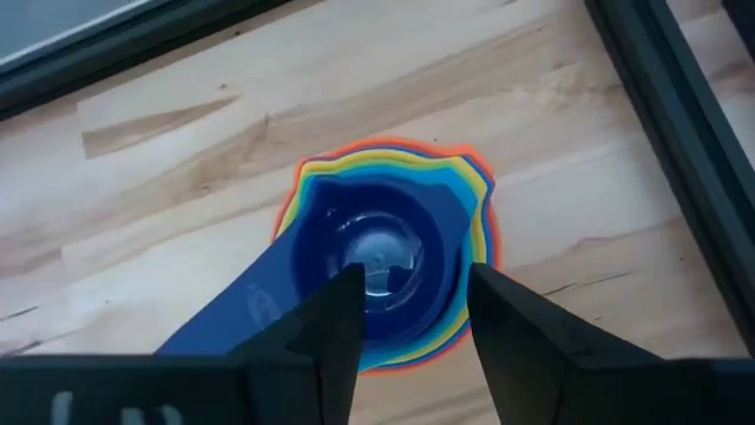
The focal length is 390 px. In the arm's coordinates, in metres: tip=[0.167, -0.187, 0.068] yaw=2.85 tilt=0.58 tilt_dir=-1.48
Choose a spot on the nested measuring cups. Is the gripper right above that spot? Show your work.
Nested measuring cups: pixel (389, 255)
Going straight down, the gripper lands at: (426, 281)
Error right in the picture ≈ -0.011 m
Error up in the picture ≈ 0.008 m
Picture right, in the arm's axes = (cos(yaw), sin(yaw)) = (cos(2.85), sin(2.85)) = (-0.958, 0.287)
Picture up, in the arm's axes = (-sin(yaw), cos(yaw)) = (-0.287, -0.958)
Move = error right * picture right + error up * picture up = -0.011 * (-0.958, 0.287) + 0.008 * (-0.287, -0.958) = (0.008, -0.011) m
New position = tip + move = (0.167, -0.187) + (0.008, -0.011) = (0.175, -0.198) m
Length of the move = sqrt(0.008^2 + (-0.011)^2) = 0.014 m
Lined up (within 0.02 m)? 0.014 < 0.02, so yes
